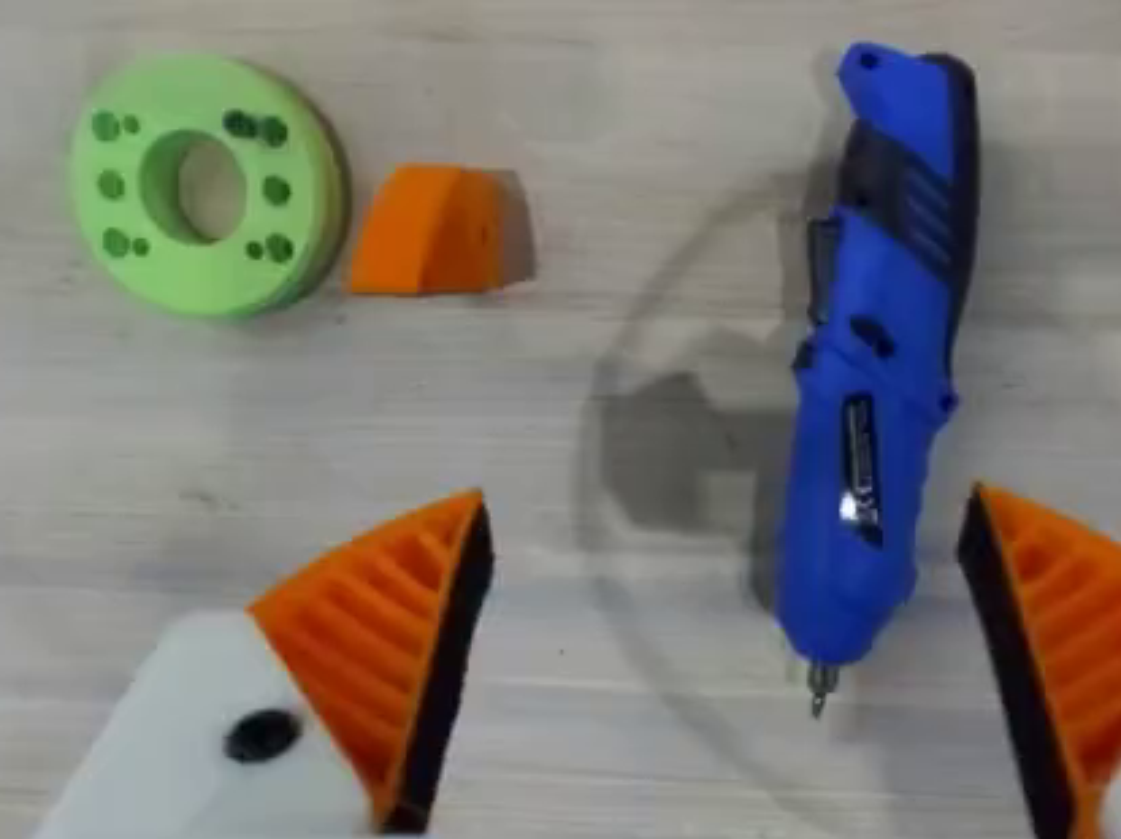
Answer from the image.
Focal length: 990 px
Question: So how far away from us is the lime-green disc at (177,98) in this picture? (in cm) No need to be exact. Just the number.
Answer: 33

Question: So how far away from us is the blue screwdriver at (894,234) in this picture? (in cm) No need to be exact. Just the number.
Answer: 31

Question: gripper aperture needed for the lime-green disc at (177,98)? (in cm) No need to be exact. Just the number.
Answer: 9

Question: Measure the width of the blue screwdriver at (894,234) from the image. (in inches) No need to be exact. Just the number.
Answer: 2

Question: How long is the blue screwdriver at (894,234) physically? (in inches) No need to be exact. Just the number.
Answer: 8

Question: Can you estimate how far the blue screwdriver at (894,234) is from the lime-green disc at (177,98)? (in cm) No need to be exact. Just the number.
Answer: 24

